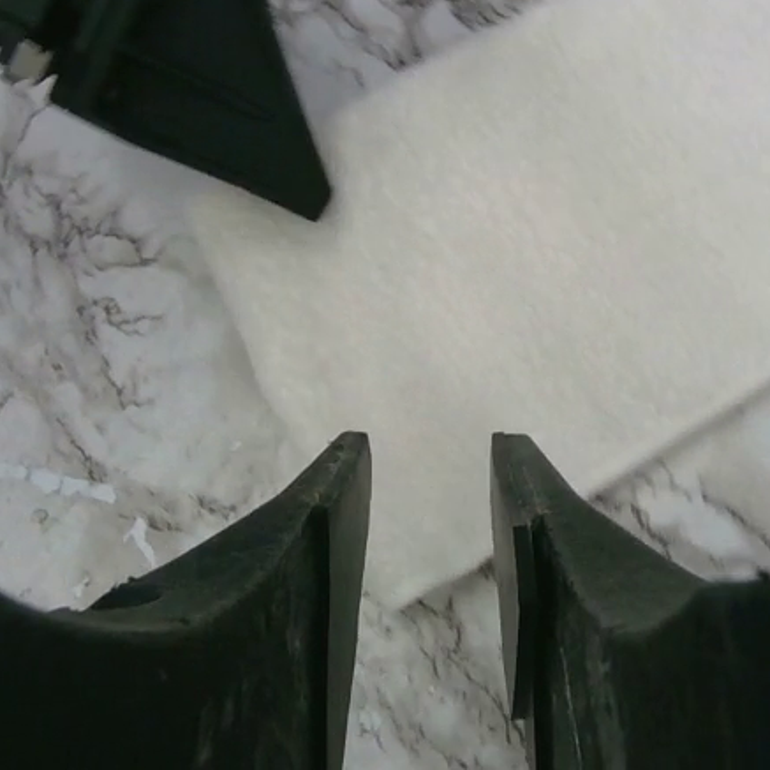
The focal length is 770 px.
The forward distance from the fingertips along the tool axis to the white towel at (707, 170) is 5.4 inches.
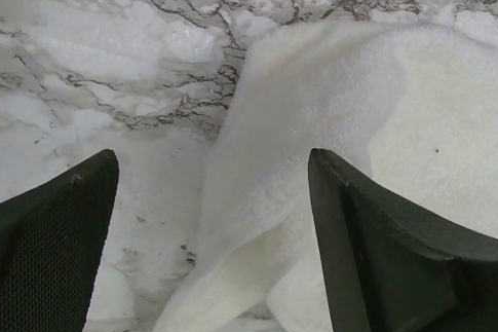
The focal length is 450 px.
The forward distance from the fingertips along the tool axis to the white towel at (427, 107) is 3.8 inches.
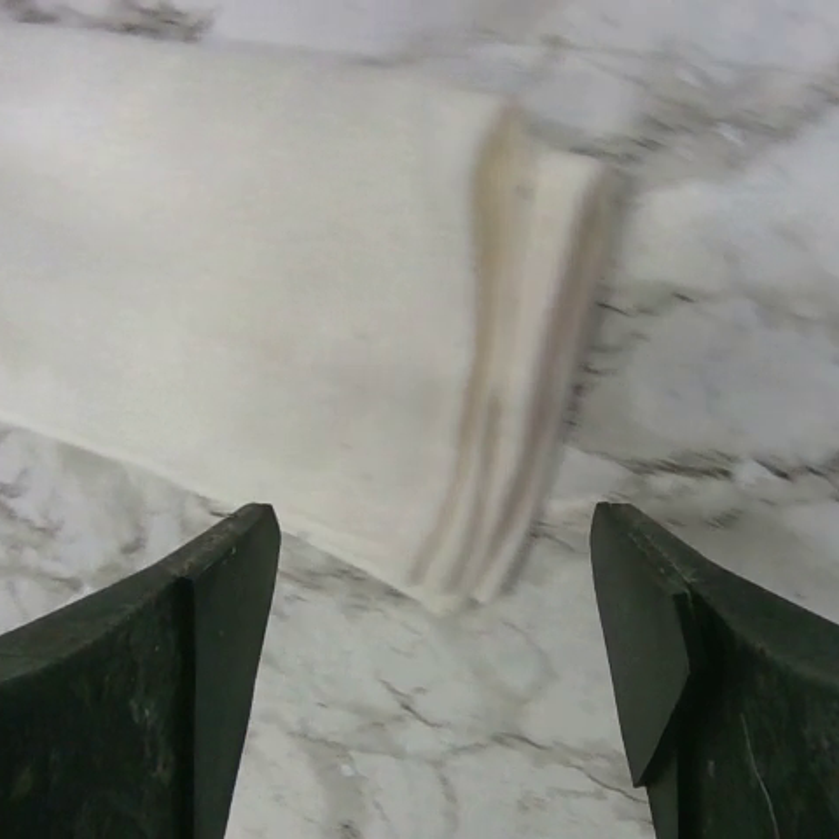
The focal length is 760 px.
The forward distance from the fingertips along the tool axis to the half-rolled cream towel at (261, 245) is 5.1 inches.
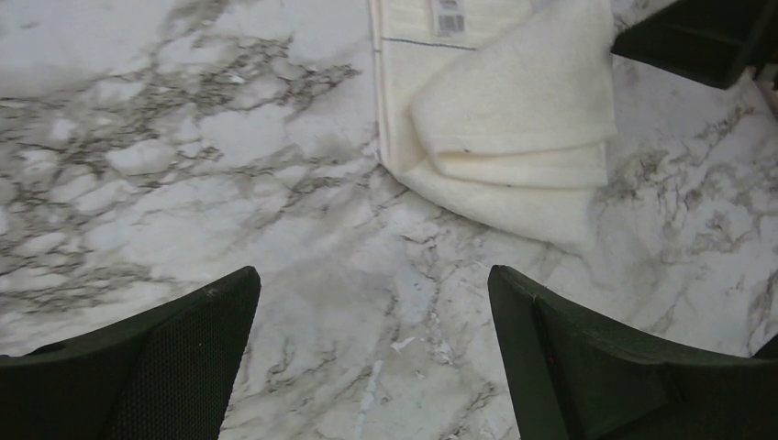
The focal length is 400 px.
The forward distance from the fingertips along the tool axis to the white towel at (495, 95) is 6.9 inches.
